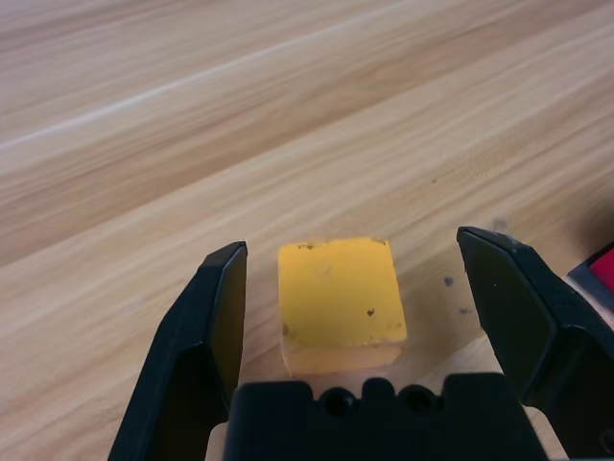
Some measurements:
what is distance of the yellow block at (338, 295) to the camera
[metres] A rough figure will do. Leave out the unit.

0.12

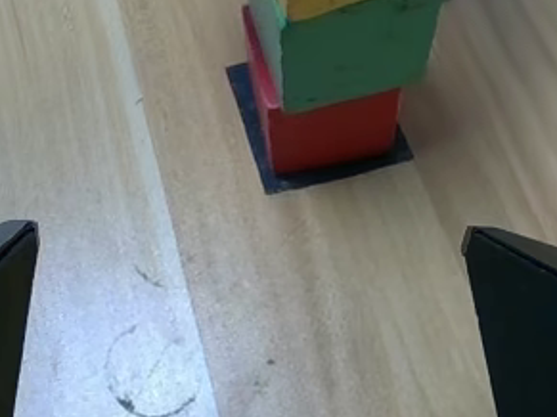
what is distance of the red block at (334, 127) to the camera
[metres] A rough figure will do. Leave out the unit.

0.23

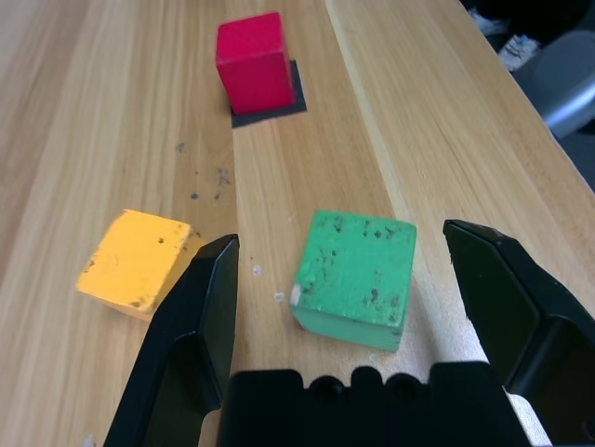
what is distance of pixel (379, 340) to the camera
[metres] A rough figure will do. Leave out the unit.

0.14

